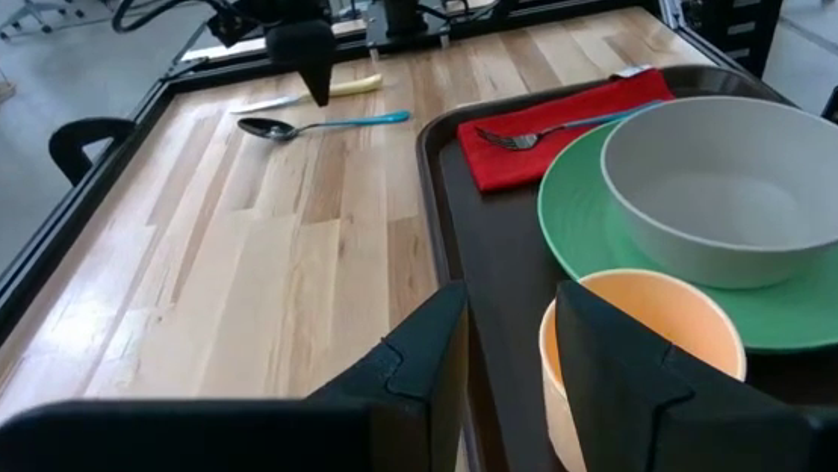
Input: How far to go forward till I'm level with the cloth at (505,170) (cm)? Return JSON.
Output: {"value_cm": 36.0}
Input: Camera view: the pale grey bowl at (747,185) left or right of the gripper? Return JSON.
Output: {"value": "right"}
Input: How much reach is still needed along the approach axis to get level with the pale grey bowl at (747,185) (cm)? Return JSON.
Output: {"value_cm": 28.1}
